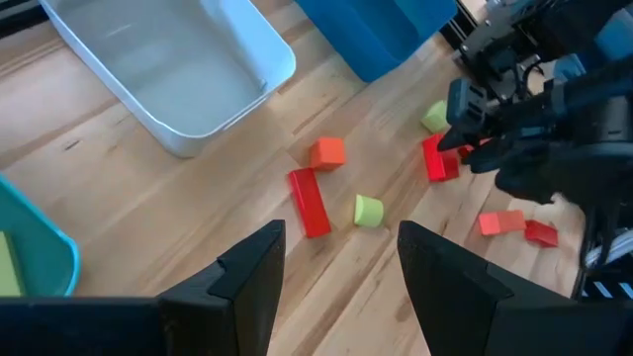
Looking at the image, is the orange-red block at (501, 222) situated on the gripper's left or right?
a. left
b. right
b
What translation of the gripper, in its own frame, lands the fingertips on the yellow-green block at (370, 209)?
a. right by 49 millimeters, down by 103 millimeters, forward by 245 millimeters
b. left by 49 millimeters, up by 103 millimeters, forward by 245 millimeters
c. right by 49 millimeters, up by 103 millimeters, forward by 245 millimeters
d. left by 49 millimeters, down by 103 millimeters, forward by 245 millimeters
a
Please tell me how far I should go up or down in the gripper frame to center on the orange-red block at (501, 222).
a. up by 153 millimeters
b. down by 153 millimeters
b
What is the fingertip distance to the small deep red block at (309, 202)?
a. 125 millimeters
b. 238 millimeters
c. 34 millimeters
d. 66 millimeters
b
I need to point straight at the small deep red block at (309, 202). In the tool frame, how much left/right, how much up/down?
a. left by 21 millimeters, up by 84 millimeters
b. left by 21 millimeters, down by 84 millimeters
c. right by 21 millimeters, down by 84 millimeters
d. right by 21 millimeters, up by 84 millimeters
b
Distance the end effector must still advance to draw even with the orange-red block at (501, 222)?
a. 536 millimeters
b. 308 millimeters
b
